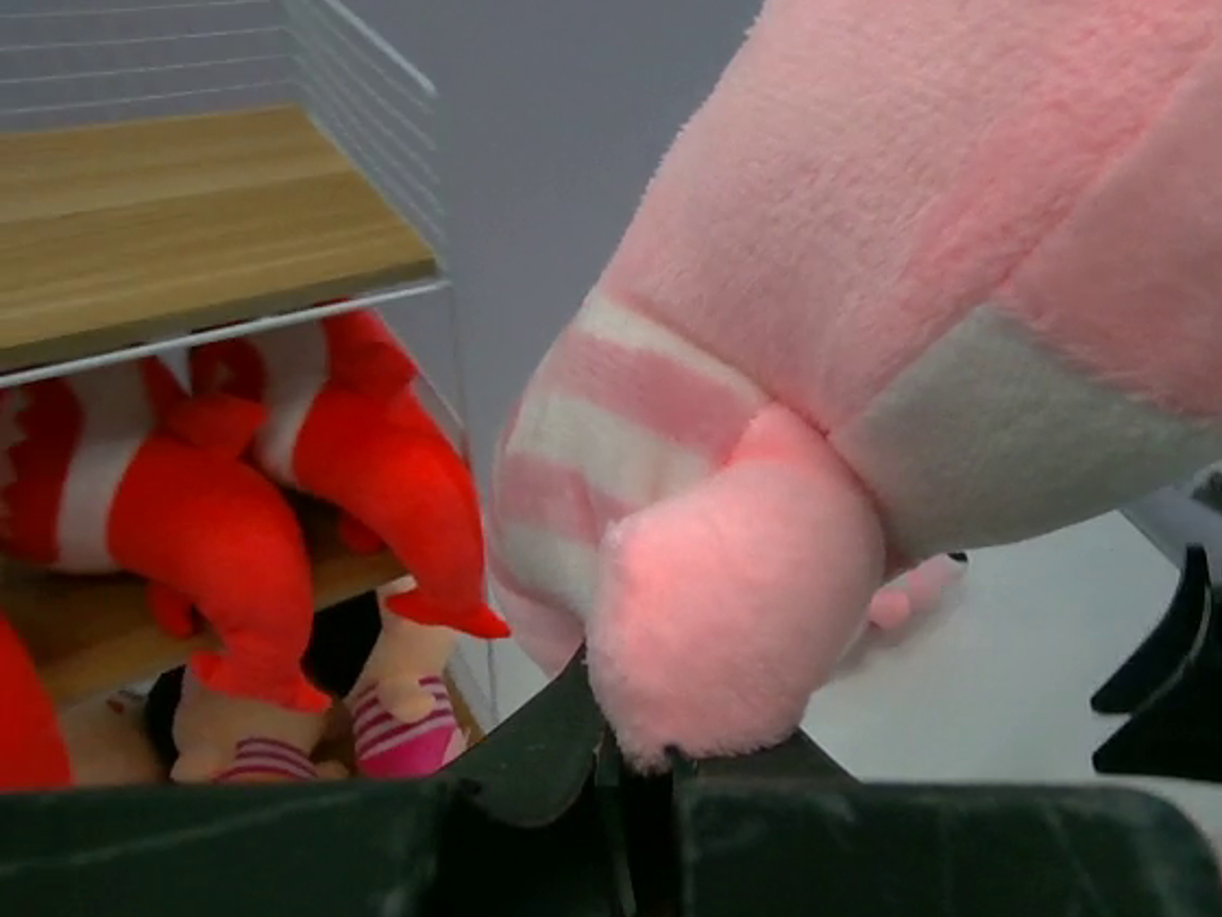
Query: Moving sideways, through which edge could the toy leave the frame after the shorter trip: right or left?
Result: Right
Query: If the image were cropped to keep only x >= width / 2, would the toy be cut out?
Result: No
